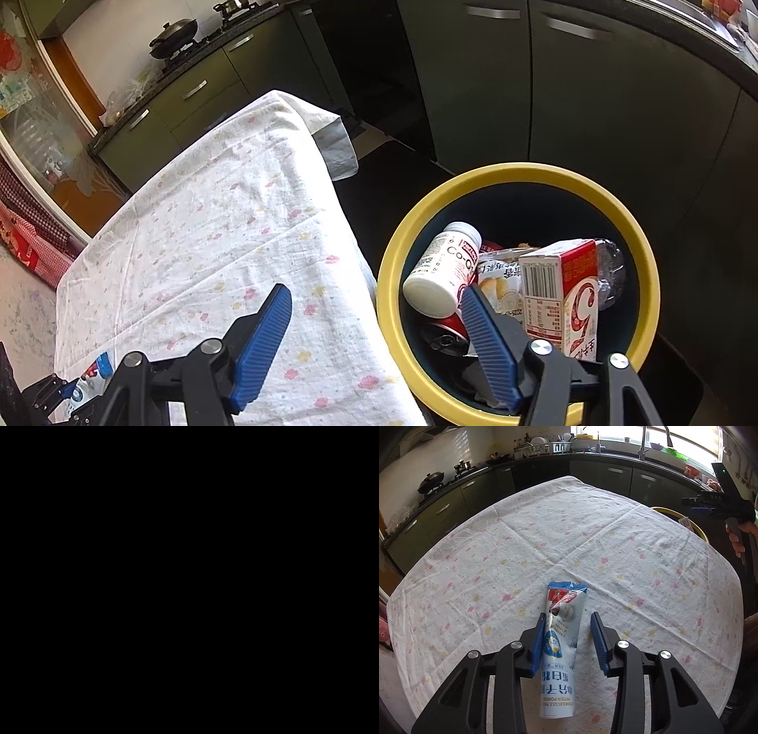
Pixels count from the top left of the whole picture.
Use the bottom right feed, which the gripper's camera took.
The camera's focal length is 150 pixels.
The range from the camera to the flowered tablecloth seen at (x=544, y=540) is 20 centimetres.
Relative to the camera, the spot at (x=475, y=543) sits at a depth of 21 centimetres.
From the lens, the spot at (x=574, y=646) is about 10 centimetres away.
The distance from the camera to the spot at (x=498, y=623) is 13 centimetres.
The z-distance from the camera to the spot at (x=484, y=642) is 12 centimetres.
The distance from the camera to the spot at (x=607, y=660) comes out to 7 centimetres.
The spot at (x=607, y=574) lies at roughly 16 centimetres from the camera.
